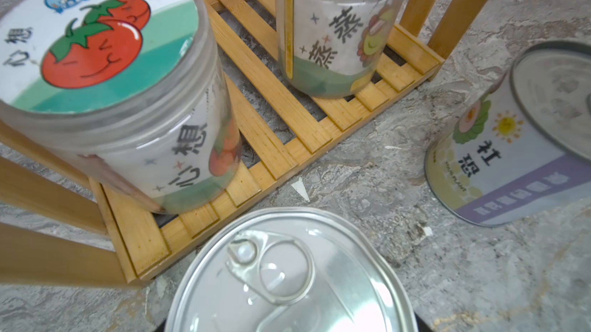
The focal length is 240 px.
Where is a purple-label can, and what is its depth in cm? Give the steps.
Location: (509, 160)
Opposite edges: (512, 62), (558, 205)
Size in pixels = sqrt((558 - 512)^2 + (205 - 62)^2) = 150 px
Actual size: about 7.4 cm
Depth = focal length * actual size / size in pixels = 240 * 7.4 / 150 = 11.8 cm
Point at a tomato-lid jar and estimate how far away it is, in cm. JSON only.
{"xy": [102, 64], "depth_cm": 7.9}
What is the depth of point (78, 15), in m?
0.089
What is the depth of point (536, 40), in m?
0.250
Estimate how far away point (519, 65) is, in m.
0.124
